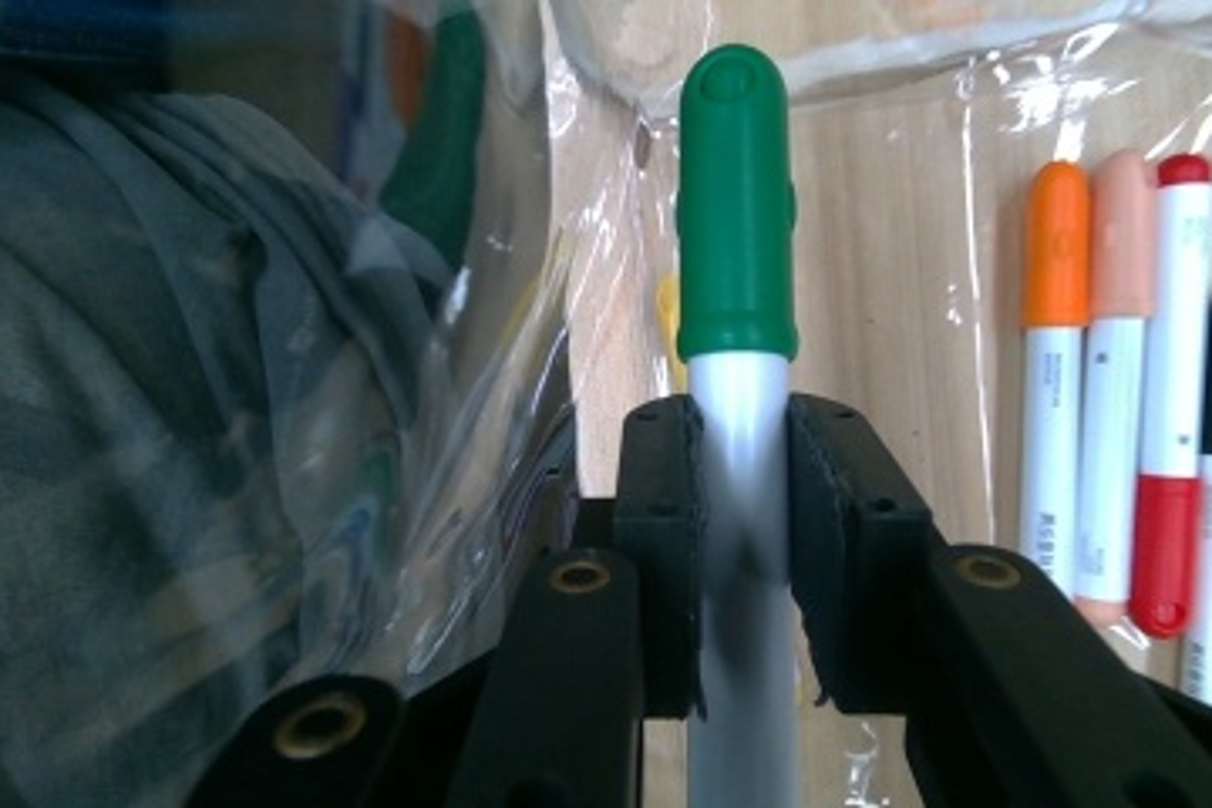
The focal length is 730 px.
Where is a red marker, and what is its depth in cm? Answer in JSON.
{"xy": [1169, 489], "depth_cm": 20.3}
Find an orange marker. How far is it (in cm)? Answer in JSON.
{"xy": [1055, 264], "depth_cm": 20.3}
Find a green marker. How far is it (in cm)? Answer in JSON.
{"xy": [732, 193], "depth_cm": 12.2}
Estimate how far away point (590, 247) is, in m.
0.23
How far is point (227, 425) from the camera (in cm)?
23.7
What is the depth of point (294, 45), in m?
0.31
